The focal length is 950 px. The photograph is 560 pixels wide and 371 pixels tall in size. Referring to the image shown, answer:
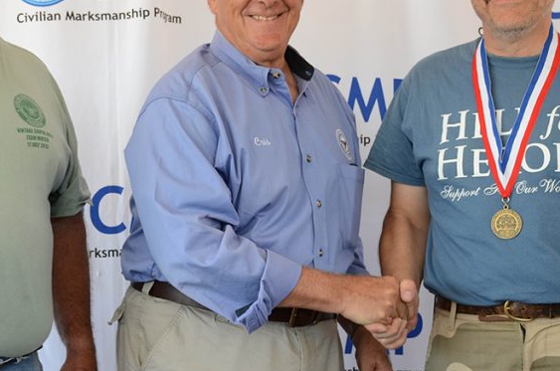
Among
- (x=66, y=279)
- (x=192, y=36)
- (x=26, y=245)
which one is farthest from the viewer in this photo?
(x=192, y=36)

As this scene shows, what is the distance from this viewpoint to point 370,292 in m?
2.35

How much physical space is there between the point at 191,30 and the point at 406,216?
112 cm

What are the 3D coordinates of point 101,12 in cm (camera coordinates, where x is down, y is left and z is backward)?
(-60, 62, -327)

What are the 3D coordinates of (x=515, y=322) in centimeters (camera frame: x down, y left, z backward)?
(33, -56, -237)

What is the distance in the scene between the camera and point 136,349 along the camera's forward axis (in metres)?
2.44

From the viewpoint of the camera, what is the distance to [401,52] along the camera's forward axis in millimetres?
3538

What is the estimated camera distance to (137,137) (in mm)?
2440

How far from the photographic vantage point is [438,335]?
8.24 ft

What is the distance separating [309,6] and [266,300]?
155 centimetres

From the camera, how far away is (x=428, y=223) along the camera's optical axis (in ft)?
8.95

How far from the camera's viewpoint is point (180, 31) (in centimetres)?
333

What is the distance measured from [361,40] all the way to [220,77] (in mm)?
1143

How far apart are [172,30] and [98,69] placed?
0.29 meters

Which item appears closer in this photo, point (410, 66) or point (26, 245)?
point (26, 245)

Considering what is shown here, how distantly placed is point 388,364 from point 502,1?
1.04 metres

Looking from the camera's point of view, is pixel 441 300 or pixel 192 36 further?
pixel 192 36

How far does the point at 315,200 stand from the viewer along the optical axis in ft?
8.05

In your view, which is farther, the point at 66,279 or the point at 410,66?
the point at 410,66

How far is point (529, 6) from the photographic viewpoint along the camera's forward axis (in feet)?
8.05

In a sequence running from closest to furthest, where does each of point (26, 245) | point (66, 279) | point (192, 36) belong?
point (26, 245), point (66, 279), point (192, 36)

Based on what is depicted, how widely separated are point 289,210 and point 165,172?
33cm

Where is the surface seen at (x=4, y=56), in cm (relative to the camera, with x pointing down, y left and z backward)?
(-33, 71, -242)
